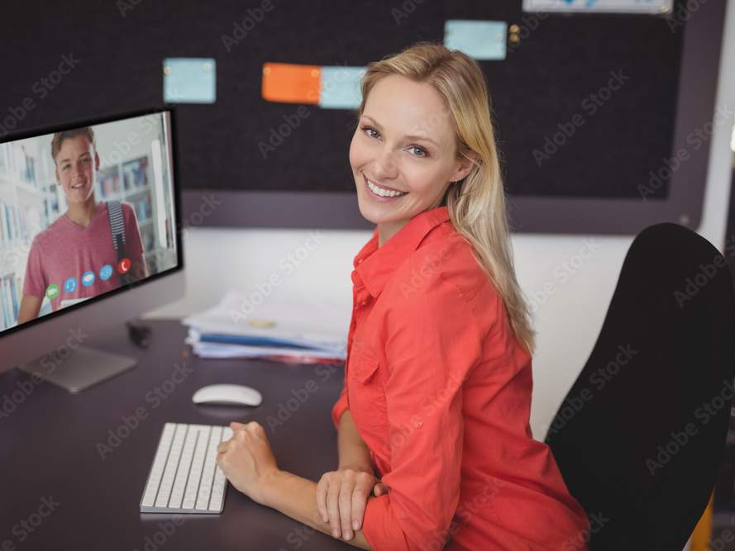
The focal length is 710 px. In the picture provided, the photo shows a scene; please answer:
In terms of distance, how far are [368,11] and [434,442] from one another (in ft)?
3.29

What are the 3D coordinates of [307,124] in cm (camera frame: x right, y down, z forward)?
(-13, -33, 155)

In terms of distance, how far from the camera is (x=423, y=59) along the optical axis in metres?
0.94

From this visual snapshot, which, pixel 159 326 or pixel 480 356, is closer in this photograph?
pixel 480 356

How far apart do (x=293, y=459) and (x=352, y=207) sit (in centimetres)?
68

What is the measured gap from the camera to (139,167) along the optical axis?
126cm

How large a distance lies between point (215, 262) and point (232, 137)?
0.29 metres

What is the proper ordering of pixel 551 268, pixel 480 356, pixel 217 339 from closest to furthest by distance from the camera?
pixel 480 356 < pixel 217 339 < pixel 551 268

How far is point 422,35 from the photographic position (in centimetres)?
149

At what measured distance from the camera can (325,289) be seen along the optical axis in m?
1.65

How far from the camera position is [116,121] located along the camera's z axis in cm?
120

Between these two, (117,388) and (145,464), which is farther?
(117,388)

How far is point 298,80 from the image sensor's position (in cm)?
152

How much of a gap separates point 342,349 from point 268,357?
15 centimetres

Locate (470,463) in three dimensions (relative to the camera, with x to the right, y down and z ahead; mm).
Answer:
(136, 249, 937)

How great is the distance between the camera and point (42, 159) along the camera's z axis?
1100 mm

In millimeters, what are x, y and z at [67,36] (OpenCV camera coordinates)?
(-633, -504, 1480)

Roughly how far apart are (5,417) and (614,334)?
3.14ft

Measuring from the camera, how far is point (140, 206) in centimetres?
127

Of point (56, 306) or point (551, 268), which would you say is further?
point (551, 268)

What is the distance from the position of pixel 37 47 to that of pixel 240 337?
76 cm

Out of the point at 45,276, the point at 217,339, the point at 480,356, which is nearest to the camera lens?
the point at 480,356

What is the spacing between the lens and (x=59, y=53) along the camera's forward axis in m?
1.49
